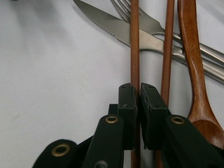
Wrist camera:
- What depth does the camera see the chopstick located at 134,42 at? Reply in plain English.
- The depth is 11.0 centimetres.
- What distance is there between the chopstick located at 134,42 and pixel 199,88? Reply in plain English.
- Roughly 5.5 centimetres in a straight line.
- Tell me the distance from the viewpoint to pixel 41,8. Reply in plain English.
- Looks like 17.7 centimetres.
